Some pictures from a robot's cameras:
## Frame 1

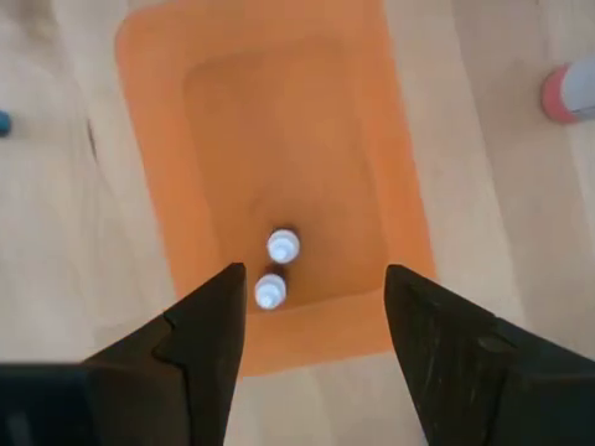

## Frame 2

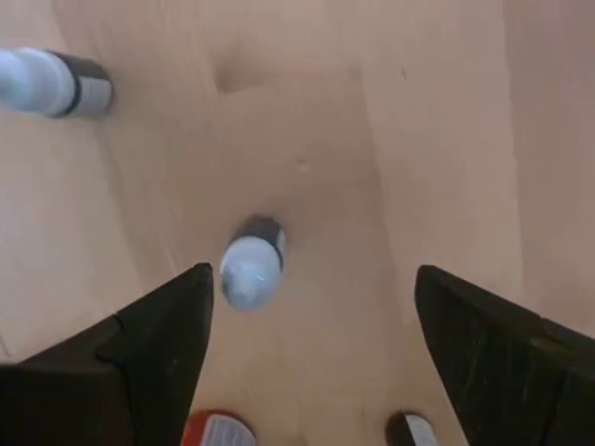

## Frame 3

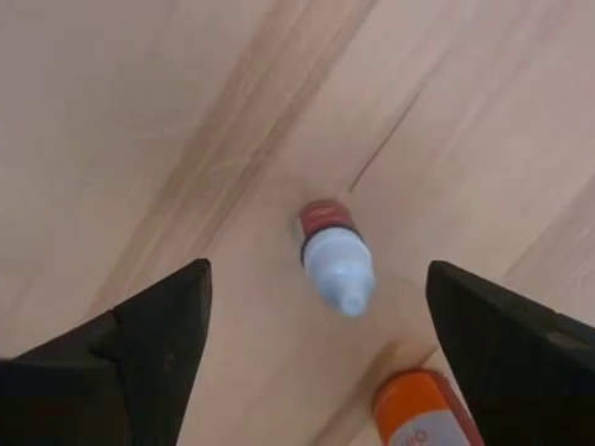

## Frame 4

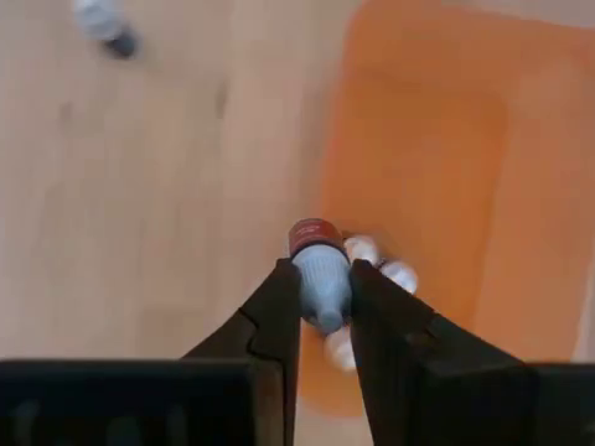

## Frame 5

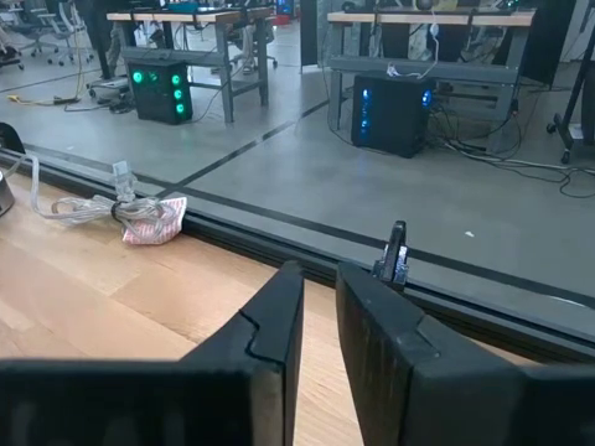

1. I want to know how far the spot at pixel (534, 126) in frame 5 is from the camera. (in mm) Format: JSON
{"value_mm": 2842}
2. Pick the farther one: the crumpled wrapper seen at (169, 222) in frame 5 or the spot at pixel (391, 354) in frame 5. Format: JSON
{"value": "crumpled wrapper seen at (169, 222) in frame 5"}
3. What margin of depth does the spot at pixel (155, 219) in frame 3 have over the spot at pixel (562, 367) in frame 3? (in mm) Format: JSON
{"value_mm": 63}
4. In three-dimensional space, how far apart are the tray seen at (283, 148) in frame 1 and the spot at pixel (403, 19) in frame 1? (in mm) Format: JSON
{"value_mm": 105}
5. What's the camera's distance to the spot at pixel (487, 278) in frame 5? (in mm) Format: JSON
{"value_mm": 1470}
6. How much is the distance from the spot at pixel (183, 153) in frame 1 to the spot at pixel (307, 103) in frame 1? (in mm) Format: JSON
{"value_mm": 85}
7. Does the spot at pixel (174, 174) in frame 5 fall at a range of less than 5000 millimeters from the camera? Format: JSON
{"value": true}
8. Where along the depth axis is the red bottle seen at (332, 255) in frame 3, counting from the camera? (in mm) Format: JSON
{"value_mm": 106}
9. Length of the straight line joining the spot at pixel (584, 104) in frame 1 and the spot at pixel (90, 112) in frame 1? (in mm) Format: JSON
{"value_mm": 286}
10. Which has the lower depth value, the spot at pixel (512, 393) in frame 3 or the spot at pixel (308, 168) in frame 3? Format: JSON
{"value": "spot at pixel (512, 393) in frame 3"}
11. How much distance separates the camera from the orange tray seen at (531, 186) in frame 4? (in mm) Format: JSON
{"value_mm": 250}
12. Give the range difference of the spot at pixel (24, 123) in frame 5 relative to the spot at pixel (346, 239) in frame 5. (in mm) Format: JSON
{"value_mm": 1322}
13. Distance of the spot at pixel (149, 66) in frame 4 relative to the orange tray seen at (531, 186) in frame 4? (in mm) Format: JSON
{"value_mm": 238}
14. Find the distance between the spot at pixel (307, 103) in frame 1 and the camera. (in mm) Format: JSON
{"value_mm": 249}
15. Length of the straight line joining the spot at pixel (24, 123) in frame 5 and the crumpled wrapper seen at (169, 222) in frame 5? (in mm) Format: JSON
{"value_mm": 3388}
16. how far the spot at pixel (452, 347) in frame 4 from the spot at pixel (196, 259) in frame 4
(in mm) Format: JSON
{"value_mm": 189}
